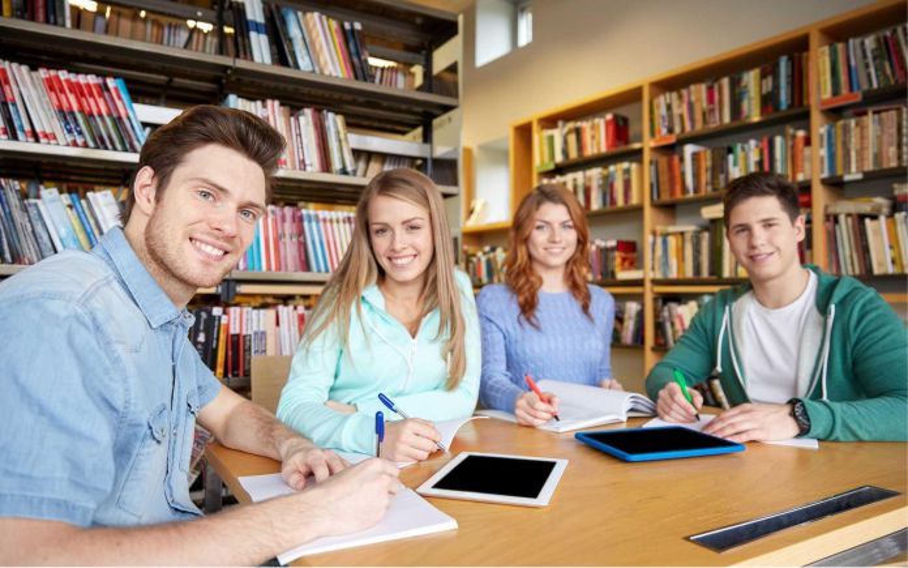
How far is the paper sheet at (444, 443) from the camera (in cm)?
120.2
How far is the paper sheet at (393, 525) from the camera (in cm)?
75.4
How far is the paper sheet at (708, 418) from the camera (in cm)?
133.0
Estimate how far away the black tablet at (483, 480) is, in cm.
95.5
